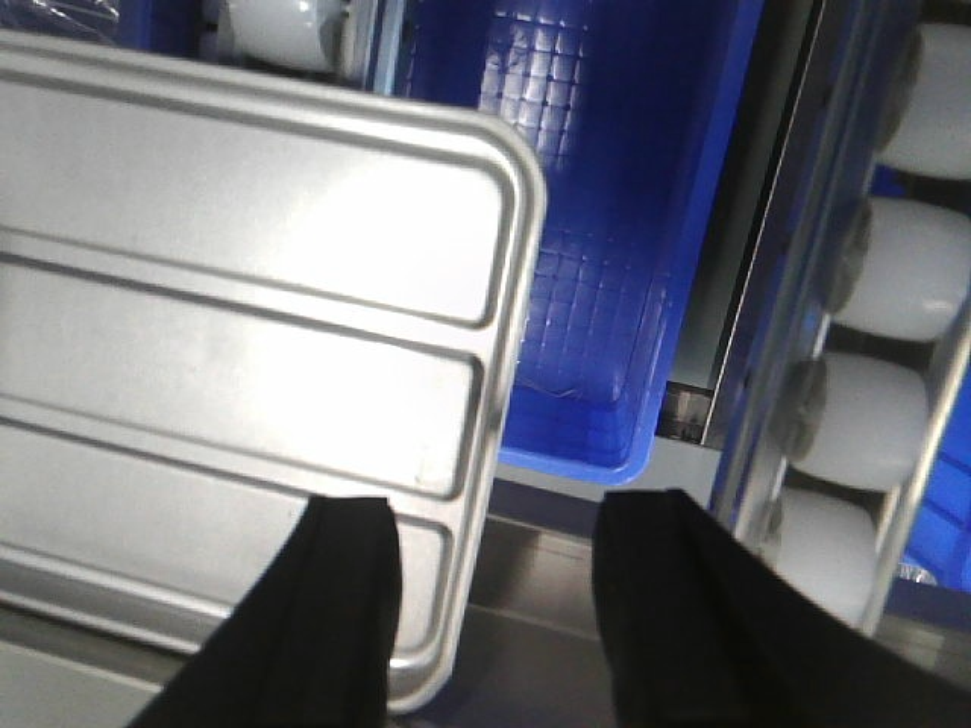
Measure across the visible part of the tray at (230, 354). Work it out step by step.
True span ≈ 13.2 cm
Opposite edges: (178, 649), (279, 80)
Span in the image = √((279 - 178)² + (649 - 80)²) = 578 px
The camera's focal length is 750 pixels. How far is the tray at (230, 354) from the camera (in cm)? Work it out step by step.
Depth = focal length · true span / span in the image = 750 · 13.2 / 578 = 17.1 cm
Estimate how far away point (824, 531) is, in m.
0.19
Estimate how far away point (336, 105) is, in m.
0.15
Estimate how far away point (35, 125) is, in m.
0.16
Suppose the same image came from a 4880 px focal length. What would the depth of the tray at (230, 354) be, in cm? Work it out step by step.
Depth = focal length · true span / span in the image = 4880 · 13.2 / 578 = 111.4 cm
